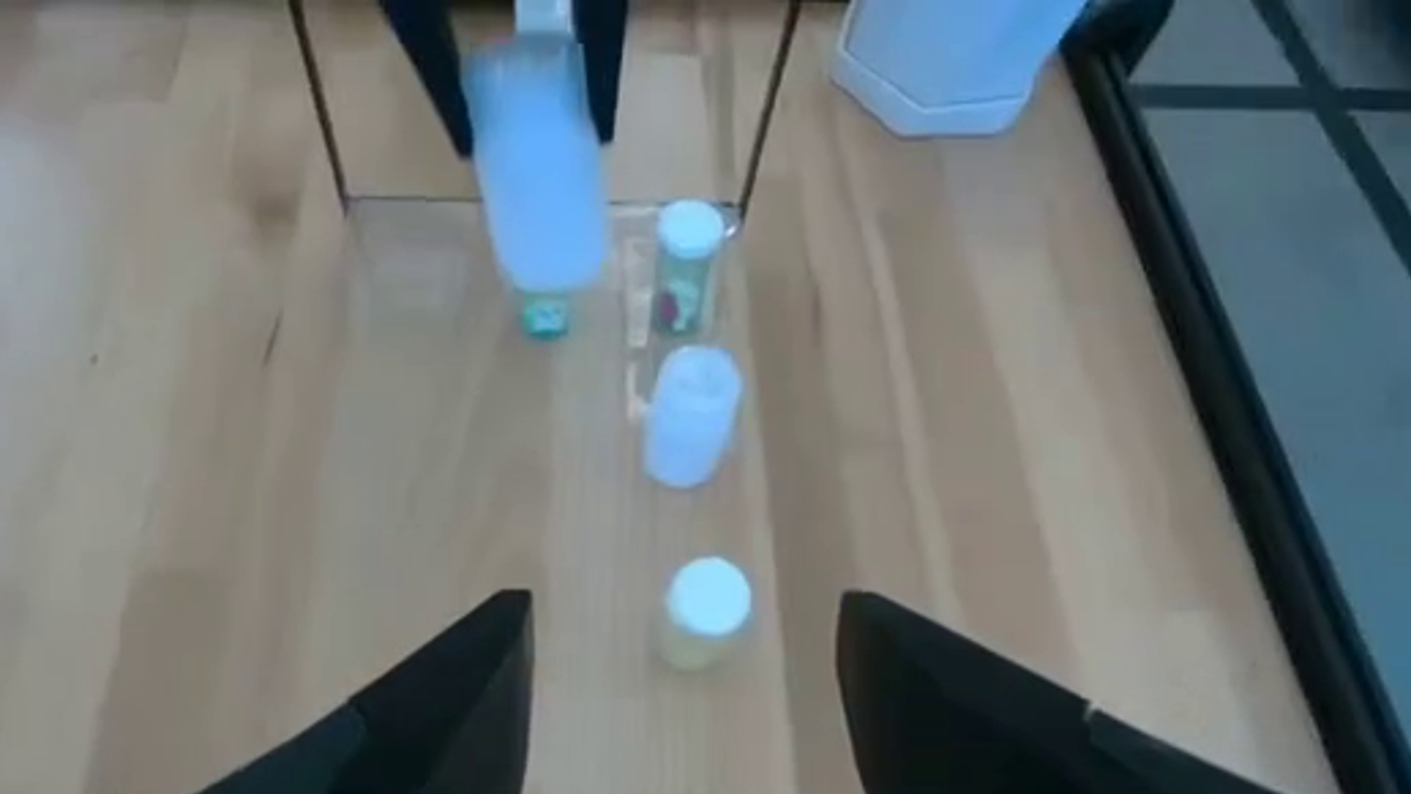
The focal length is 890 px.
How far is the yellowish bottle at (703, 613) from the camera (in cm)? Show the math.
True size ~ 2.7 cm
Opposite edges: (666, 611), (748, 617)
Size in the image = sqrt((748 - 666)**2 + (617 - 611)**2) = 82 px
Depth = focal length * true size / size in the image = 890 * 2.7 / 82 = 29.3 cm
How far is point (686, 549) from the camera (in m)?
0.37
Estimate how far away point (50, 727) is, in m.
0.37
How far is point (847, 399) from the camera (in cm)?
45.6
